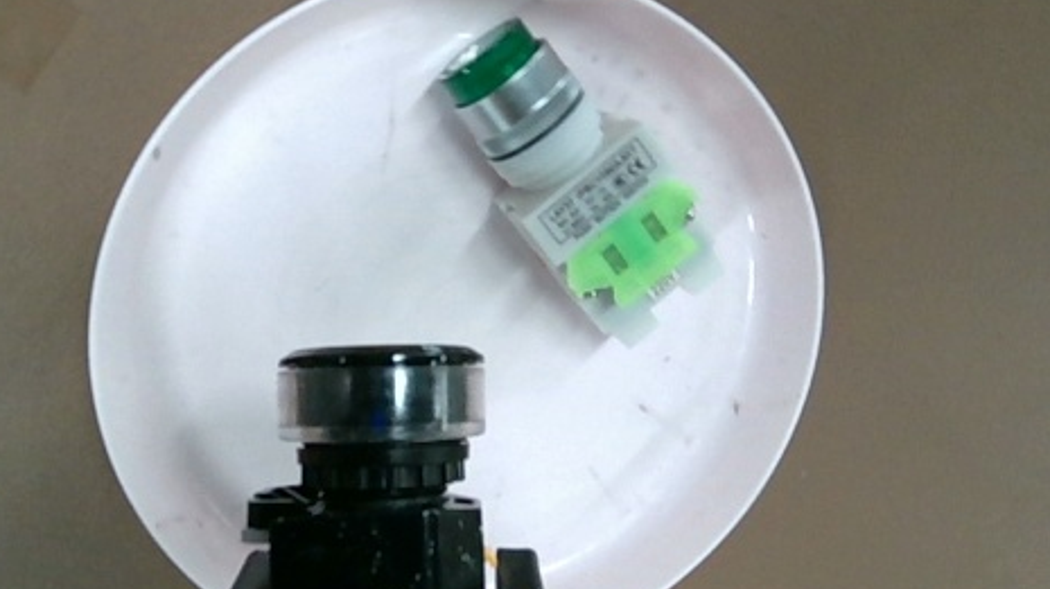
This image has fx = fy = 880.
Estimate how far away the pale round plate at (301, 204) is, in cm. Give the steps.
Physical size ≈ 18.2 cm
Edges: (101, 254), (820, 322)
Apparent size = √((820 − 101)² + (322 − 254)²) = 722 px
Distance = focal length × physical size ÷ apparent size = 880 × 18.2 ÷ 722 = 22.2 cm
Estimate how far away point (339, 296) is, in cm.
22.3
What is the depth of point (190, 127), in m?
0.196
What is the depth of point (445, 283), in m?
0.228
